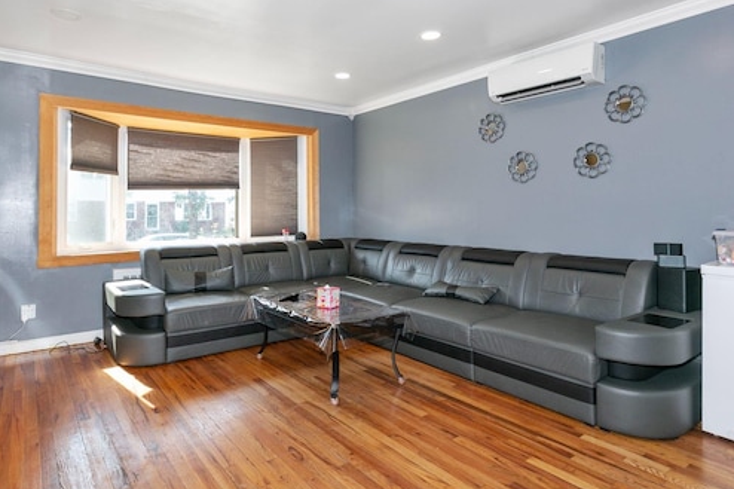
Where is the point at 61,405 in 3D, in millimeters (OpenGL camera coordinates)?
(-2001, -1050, -2808)

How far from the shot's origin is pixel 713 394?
2.69 meters

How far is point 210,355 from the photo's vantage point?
3.83 meters

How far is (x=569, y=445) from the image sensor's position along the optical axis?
256 cm

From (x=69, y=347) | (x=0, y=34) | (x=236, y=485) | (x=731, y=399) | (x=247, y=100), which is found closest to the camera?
(x=236, y=485)

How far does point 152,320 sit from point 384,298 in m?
1.99

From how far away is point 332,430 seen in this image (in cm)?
263

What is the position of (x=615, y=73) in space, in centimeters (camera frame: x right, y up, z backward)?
(187, 130, -351)

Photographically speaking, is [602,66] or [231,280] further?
[231,280]

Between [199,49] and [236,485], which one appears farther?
[199,49]

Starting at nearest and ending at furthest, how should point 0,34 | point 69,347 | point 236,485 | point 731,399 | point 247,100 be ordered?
point 236,485 → point 731,399 → point 0,34 → point 69,347 → point 247,100

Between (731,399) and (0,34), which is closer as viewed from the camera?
(731,399)

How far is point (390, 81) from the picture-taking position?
15.7ft

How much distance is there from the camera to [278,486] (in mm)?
2088

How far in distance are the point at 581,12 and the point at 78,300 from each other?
15.8 feet

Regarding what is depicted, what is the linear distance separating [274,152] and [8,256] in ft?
9.87

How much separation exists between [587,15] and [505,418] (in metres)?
2.81

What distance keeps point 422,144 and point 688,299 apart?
2.87 m

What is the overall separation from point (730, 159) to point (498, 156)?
171 cm

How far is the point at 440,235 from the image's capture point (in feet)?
16.2

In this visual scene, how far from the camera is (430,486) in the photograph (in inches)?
84.5

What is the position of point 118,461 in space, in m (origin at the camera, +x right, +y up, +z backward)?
(-1.27, -1.11, -2.22)

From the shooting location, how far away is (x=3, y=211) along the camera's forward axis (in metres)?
3.61
